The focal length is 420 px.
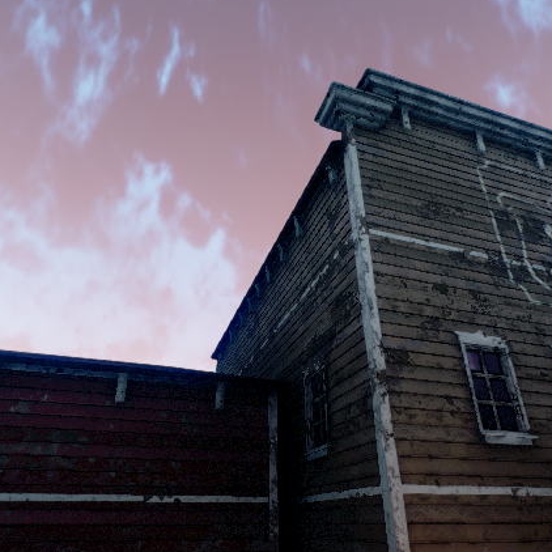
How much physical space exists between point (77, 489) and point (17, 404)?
1721 millimetres

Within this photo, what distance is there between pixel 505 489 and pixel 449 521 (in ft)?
3.53

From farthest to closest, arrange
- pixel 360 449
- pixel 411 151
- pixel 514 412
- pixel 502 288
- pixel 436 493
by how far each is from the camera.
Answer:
pixel 411 151 > pixel 502 288 > pixel 514 412 > pixel 360 449 > pixel 436 493

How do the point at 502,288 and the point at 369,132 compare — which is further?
the point at 369,132

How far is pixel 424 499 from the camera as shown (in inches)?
199

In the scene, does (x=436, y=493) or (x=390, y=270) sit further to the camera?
(x=390, y=270)

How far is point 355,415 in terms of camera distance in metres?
6.08

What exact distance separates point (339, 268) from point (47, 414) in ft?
18.2

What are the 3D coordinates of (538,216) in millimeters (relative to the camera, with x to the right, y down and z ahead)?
(5527, -1216, 9060)

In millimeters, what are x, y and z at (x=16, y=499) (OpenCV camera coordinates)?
(-3935, 3383, 5995)

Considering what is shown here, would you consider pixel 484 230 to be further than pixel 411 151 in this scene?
No

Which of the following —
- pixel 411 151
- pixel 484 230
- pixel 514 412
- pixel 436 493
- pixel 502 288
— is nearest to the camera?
pixel 436 493

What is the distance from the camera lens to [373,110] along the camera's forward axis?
28.1ft

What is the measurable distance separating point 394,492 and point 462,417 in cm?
165

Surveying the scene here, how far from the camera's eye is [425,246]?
7.42 meters

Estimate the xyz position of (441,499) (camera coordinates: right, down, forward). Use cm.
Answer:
(211, 286, 512)

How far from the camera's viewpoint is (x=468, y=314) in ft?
22.8

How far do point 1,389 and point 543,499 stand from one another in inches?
332

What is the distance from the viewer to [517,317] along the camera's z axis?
727 cm

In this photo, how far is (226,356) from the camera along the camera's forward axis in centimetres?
1597

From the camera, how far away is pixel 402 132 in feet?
29.3

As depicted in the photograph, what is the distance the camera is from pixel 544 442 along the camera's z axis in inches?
240

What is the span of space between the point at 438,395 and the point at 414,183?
13.7 feet
